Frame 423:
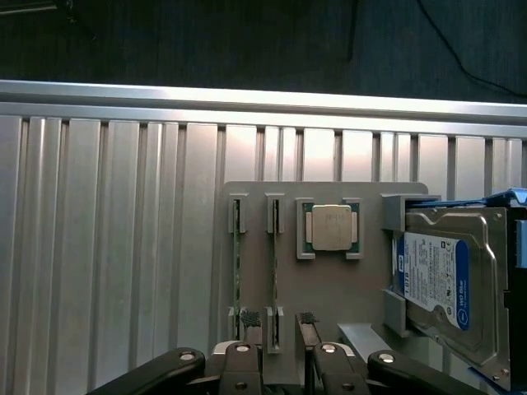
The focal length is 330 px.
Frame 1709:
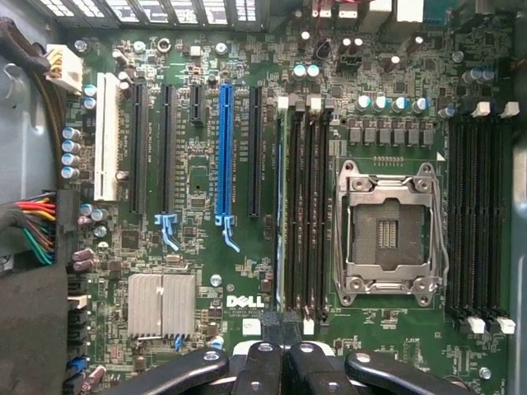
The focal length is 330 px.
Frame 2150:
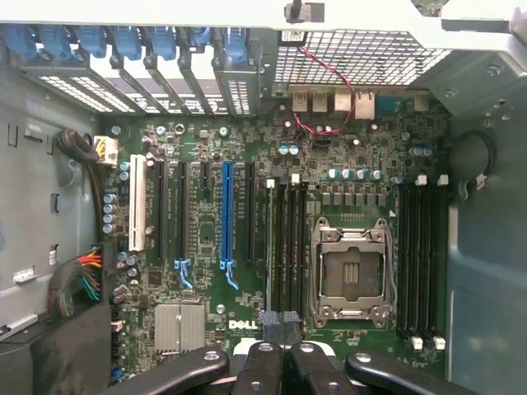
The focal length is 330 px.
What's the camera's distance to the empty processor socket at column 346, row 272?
approximately 30.3 cm
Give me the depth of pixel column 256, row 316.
approximately 30.4 cm
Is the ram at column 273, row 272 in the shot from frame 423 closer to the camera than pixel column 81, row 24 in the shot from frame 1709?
no
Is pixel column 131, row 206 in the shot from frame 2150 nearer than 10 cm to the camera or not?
no
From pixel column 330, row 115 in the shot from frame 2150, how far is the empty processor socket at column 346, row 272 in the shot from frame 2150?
approximately 14.5 cm
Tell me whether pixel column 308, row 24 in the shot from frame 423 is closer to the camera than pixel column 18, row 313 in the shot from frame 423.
no
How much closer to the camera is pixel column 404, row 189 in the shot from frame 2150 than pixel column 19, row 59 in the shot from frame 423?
85.2 cm
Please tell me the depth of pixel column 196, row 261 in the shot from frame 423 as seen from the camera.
approximately 32.3 cm
